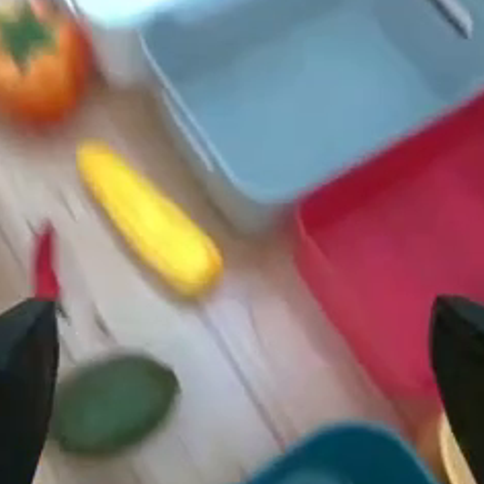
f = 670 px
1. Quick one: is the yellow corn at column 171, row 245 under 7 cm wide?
yes
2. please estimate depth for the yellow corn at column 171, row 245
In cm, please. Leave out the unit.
38.3
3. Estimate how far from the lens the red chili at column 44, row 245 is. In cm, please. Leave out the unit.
41.3
